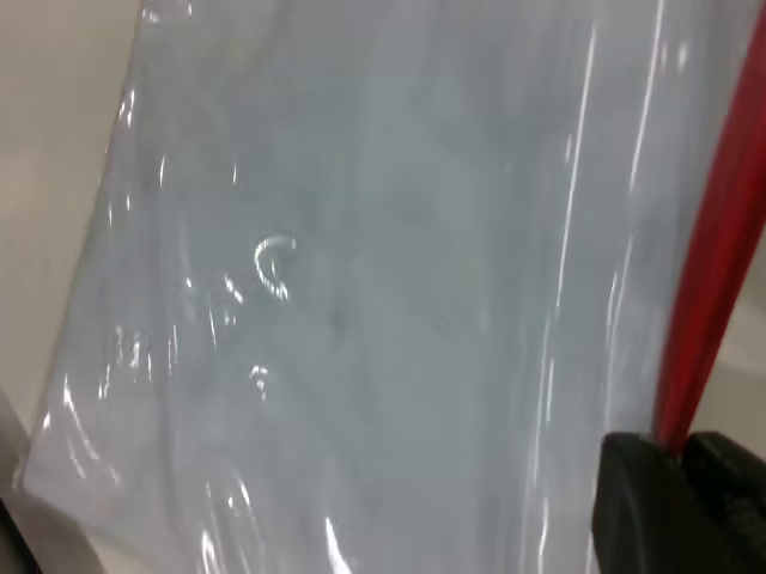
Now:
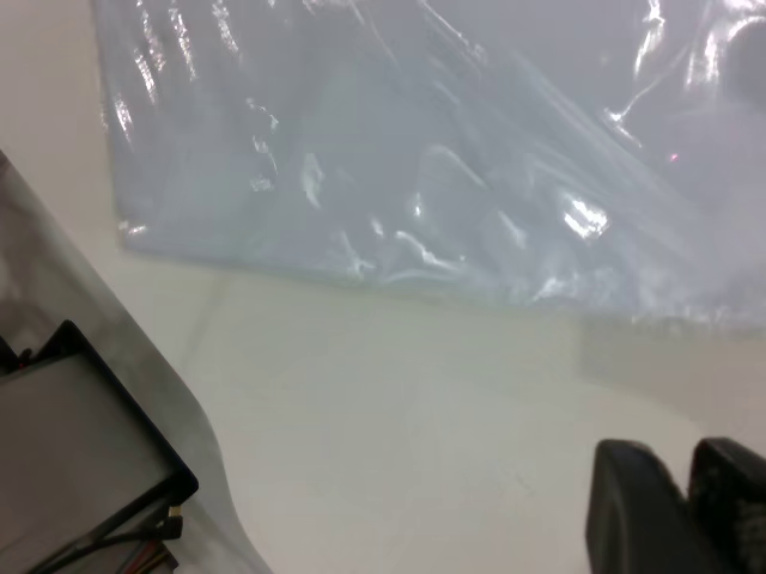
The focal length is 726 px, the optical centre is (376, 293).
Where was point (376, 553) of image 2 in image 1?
out of view
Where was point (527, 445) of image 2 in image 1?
out of view
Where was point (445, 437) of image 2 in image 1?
out of view
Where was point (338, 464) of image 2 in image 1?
out of view
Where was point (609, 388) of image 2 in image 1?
out of view
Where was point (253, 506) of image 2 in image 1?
out of view
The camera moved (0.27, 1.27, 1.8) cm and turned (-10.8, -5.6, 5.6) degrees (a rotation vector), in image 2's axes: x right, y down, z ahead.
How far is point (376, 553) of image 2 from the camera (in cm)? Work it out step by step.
In image 1: out of view, so can't triangulate
Depth ~ 26.5 cm
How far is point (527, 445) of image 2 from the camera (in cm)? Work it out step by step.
In image 1: out of view, so can't triangulate
Depth ~ 22.7 cm
